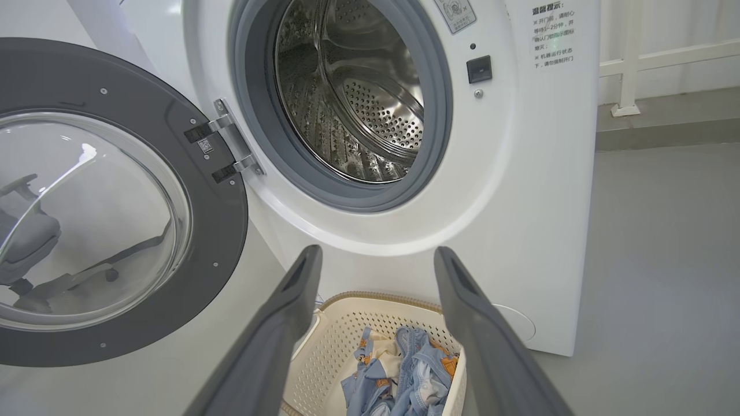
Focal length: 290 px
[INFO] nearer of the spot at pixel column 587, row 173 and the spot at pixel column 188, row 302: spot at pixel column 587, row 173
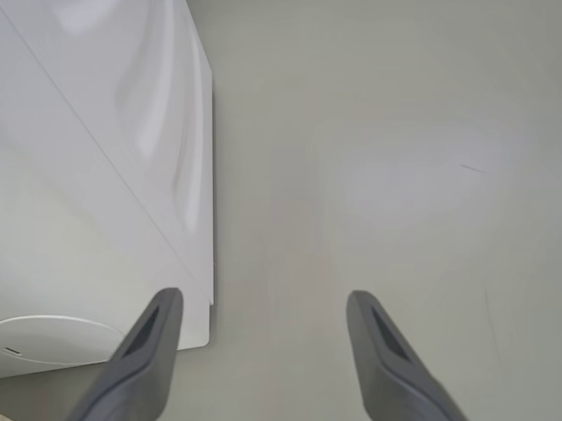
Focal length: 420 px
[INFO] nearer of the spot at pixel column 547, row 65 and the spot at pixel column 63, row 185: spot at pixel column 63, row 185
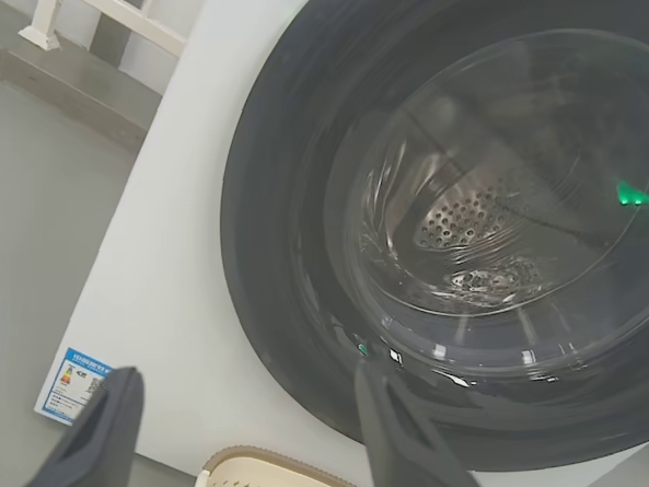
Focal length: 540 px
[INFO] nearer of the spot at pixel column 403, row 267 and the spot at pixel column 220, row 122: spot at pixel column 220, row 122
